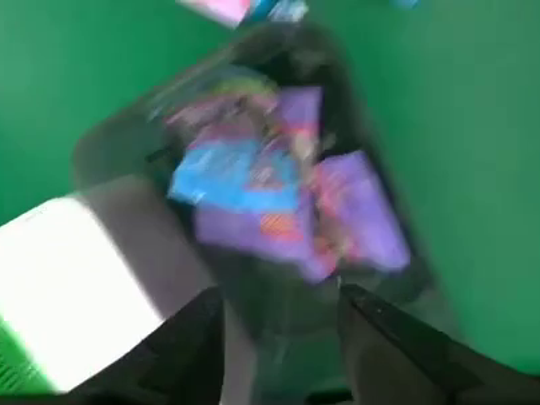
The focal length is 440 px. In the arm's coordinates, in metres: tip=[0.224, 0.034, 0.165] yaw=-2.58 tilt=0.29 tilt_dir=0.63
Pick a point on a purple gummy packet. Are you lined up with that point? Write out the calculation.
Purple gummy packet: pixel (350, 194)
Where the gripper would land: (332, 182)
Gap right in the image ≈ 0.011 m
Gap up in the image ≈ -0.006 m
Image right, in the arm's axes = (cos(yaw), sin(yaw)) = (cos(-2.58), sin(-2.58)) = (-0.846, -0.533)
Image up, in the arm's axes = (-sin(yaw), cos(yaw)) = (0.533, -0.846)
Move = gap right × image right + gap up × image up = 0.011 × (-0.846, -0.533) + (-0.006) × (0.533, -0.846) = (-0.013, -0.001) m
New position = tip + move = (0.224, 0.034) + (-0.013, -0.001) = (0.211, 0.033) m
Length of the move = √((-0.013)² + (-0.001)²) = 0.013 m
Lined up (within 0.02 m)? 0.013 < 0.02, so yes
